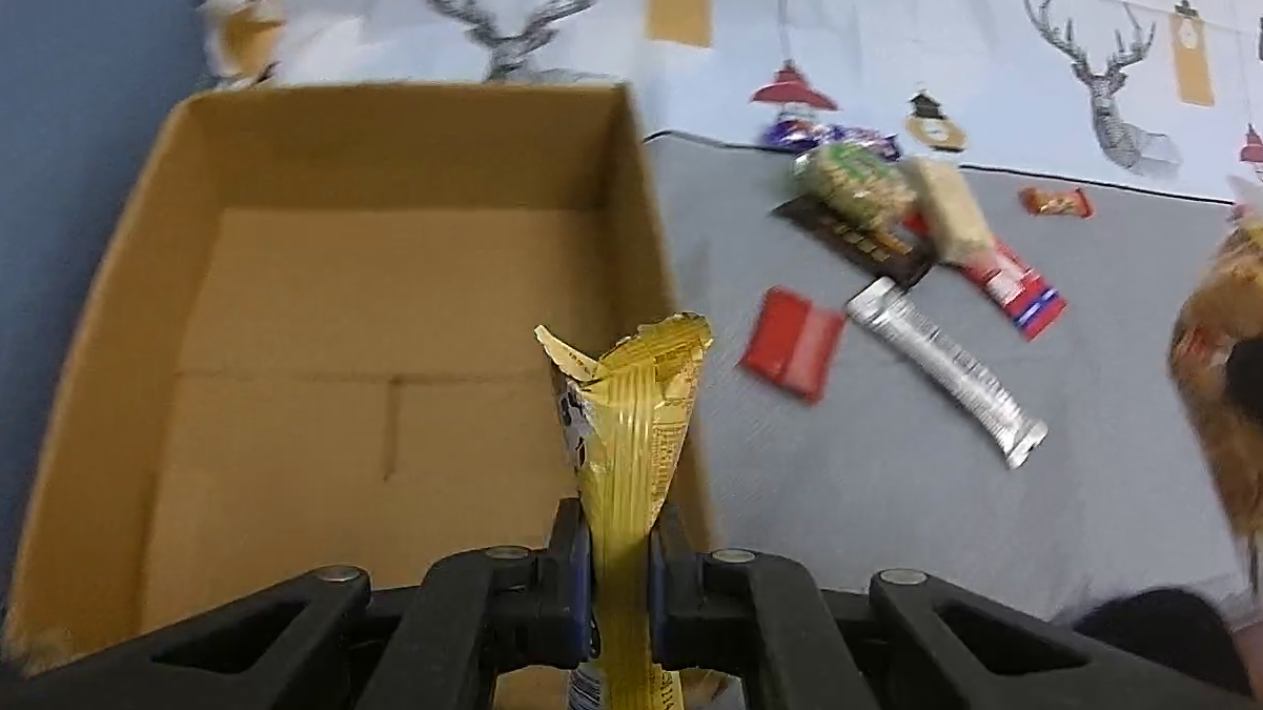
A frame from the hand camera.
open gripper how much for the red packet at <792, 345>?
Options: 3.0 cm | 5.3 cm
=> 5.3 cm
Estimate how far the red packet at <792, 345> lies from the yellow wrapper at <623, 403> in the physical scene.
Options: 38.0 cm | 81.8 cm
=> 38.0 cm
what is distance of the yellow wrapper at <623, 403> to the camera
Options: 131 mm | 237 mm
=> 131 mm
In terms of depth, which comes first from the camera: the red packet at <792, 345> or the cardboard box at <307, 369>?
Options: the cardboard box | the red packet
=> the cardboard box
